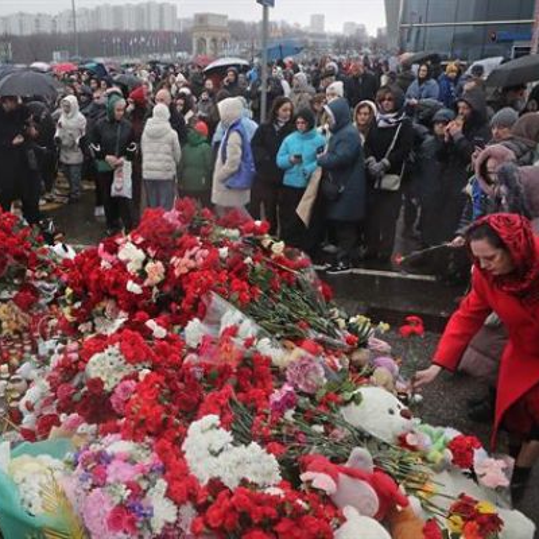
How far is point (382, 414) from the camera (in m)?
2.717
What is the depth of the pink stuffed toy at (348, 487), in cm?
224.2
